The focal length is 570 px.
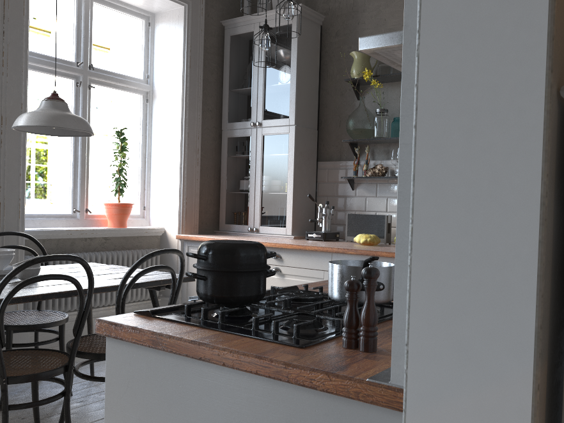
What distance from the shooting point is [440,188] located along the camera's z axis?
77 cm

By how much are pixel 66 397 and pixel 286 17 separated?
2388 mm

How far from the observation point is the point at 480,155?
0.74 metres

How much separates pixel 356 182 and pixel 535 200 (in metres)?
4.01

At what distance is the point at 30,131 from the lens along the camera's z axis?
2.92 meters

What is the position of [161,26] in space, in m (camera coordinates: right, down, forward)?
(-1.04, -1.60, 4.92)

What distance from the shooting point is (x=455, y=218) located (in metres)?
0.76

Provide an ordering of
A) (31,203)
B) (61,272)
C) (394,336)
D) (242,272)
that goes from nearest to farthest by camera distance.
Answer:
(394,336) < (242,272) < (61,272) < (31,203)

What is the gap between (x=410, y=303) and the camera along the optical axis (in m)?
0.80

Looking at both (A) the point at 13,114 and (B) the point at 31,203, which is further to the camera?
(B) the point at 31,203

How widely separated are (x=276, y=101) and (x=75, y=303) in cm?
224

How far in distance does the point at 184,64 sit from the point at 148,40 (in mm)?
472

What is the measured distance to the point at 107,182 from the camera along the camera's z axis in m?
8.92

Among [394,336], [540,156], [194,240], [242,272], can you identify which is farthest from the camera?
[194,240]

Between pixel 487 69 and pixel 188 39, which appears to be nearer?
pixel 487 69

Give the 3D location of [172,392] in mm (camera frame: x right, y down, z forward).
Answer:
(-223, 369, 1155)

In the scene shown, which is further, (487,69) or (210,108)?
(210,108)

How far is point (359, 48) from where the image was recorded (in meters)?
2.12

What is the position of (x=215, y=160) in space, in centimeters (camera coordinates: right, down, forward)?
(-60, -46, 512)

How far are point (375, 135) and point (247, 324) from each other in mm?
3375

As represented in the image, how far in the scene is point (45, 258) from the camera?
209 centimetres

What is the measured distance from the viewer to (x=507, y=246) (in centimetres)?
72

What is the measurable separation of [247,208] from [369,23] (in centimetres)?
186
